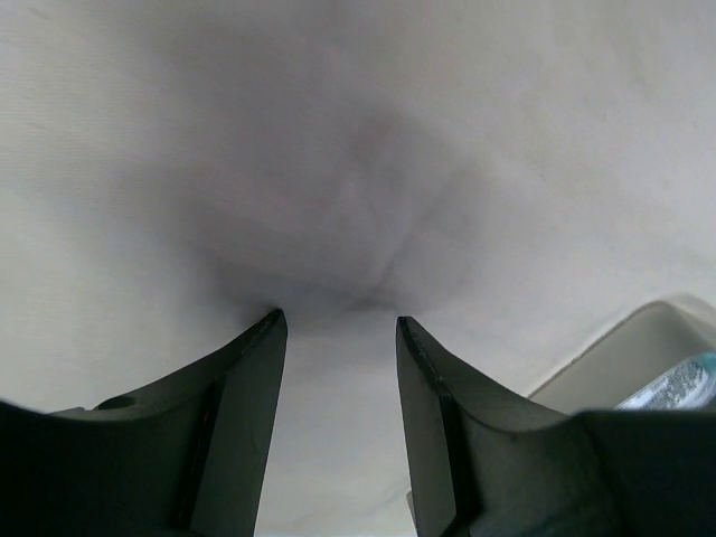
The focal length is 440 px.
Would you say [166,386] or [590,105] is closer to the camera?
[166,386]

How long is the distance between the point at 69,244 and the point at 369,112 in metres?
0.087

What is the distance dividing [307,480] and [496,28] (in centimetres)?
22.6

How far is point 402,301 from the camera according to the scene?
0.525ft

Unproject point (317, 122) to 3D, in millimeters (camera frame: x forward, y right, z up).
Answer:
(110, -10, 37)

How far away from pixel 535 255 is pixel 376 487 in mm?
180

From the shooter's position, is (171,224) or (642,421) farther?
(171,224)

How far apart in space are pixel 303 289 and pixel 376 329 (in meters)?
0.037

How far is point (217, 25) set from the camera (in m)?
0.091

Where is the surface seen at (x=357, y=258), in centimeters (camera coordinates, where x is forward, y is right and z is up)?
(14.2, 0.0, 0.4)

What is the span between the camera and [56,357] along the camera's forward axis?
5.53 inches

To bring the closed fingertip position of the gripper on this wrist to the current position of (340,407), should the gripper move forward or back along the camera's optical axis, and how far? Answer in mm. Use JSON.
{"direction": "forward", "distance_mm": 47}

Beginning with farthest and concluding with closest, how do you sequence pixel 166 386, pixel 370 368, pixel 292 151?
1. pixel 370 368
2. pixel 292 151
3. pixel 166 386

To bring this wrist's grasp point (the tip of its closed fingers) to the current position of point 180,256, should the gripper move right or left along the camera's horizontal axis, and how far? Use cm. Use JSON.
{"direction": "left", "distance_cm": 4.5}

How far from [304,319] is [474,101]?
0.088 m

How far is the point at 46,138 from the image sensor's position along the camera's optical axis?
98 mm

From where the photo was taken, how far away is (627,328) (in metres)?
0.202

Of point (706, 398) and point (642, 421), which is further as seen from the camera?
point (706, 398)

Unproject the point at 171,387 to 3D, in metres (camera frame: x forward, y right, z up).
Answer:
(0.082, -0.035, -0.022)

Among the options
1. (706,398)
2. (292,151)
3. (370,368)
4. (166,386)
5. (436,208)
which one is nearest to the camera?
(166,386)

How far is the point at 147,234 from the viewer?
11.9 cm

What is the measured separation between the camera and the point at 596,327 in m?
0.201

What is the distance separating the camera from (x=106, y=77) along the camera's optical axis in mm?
93

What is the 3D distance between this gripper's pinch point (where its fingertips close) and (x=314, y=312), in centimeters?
1.0

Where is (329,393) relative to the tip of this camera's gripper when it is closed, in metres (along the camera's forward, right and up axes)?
(0.038, -0.006, -0.034)

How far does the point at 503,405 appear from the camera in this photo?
7.6cm
